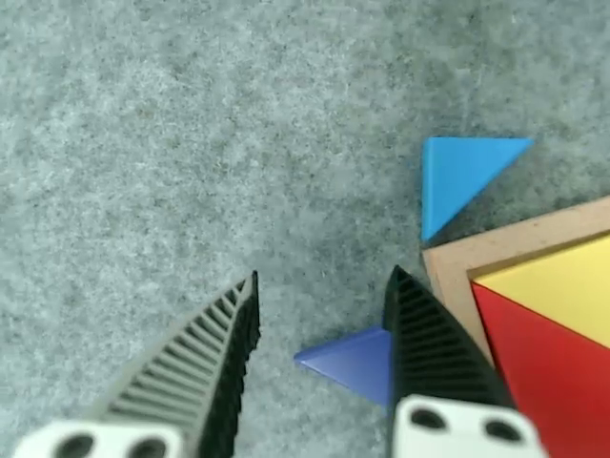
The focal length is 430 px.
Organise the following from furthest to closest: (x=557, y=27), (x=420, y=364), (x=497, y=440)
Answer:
1. (x=557, y=27)
2. (x=420, y=364)
3. (x=497, y=440)

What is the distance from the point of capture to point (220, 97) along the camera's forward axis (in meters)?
0.164

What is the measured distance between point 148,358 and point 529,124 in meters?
0.145

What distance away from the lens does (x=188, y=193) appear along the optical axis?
0.163 m

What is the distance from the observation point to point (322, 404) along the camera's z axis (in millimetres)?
155

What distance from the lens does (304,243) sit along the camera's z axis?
6.24 inches

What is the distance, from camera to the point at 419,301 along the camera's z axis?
11.4 centimetres

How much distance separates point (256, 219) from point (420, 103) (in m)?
0.073

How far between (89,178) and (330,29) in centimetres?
10.8

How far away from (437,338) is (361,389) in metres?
0.055

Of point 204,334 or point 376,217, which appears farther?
point 376,217

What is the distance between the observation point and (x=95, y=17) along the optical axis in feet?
0.562

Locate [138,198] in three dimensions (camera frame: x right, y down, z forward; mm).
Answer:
(-63, -13, 164)

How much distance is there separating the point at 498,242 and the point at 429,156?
0.036 meters

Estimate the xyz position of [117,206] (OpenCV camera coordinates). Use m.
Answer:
(-0.071, -0.010, 0.164)

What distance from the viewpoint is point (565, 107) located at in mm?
154

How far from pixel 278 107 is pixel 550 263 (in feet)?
0.352

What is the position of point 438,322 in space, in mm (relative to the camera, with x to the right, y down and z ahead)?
(32, 22, 105)

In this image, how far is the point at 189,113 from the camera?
0.165m

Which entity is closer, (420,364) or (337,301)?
(420,364)

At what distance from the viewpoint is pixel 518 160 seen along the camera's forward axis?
154 millimetres

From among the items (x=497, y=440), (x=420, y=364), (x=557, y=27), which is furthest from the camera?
(x=557, y=27)

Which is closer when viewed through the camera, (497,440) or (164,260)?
(497,440)
